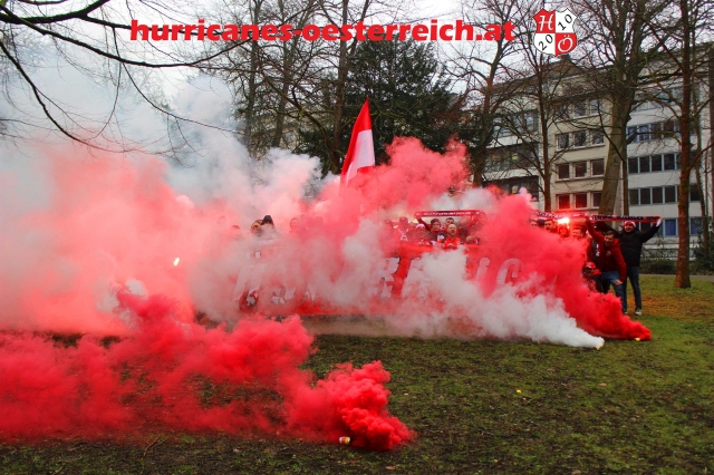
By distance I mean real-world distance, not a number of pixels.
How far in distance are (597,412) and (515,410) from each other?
0.71 meters

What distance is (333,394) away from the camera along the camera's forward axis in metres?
4.70

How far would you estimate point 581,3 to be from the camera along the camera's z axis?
16.4 meters

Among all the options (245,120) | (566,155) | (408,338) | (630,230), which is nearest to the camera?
(408,338)

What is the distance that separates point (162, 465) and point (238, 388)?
1.87 meters

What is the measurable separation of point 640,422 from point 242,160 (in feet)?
30.3

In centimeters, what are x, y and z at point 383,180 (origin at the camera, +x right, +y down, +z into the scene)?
(45, -99, 1016)

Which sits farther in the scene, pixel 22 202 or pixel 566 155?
pixel 566 155

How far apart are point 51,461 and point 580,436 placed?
384 cm

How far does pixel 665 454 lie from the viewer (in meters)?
4.21

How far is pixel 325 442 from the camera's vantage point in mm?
4422

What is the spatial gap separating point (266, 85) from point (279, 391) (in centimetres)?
550

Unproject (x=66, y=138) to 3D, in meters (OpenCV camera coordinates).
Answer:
(-4.02, -1.37, 8.20)

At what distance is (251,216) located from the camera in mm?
12117

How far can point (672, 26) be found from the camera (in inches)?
608

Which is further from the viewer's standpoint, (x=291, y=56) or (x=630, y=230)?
(x=630, y=230)

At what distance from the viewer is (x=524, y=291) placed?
8.83m

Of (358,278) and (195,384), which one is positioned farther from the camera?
(358,278)

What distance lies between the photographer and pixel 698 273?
2445cm

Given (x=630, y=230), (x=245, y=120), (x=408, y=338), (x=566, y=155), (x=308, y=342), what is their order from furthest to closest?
(x=566, y=155) → (x=245, y=120) → (x=630, y=230) → (x=408, y=338) → (x=308, y=342)

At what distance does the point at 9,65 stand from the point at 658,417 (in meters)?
8.20

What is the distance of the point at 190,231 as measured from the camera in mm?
10047

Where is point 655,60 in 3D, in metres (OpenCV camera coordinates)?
(9.11, -5.40, 18.09)
